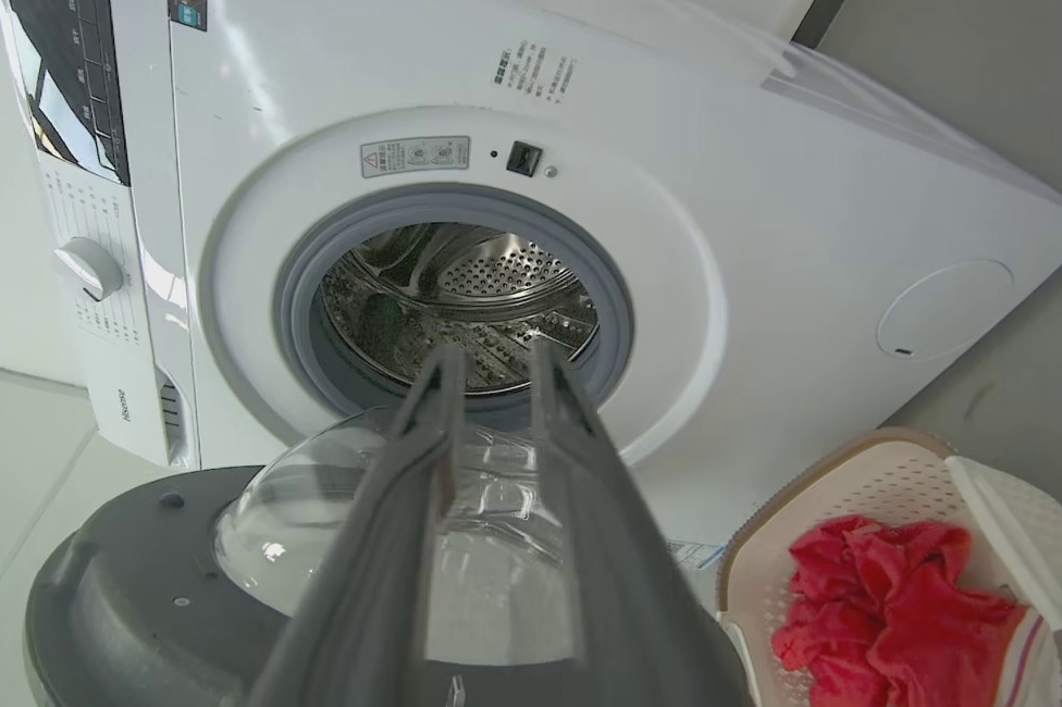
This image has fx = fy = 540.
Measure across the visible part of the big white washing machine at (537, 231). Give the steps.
True size ~ 83.0 cm
Opposite edges: (39, 161), (1019, 300)
Size in the image = sqrt((1019 - 39)**2 + (300 - 161)**2) = 990 px
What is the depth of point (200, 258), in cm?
44.7
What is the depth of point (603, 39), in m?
0.325
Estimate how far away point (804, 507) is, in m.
0.520
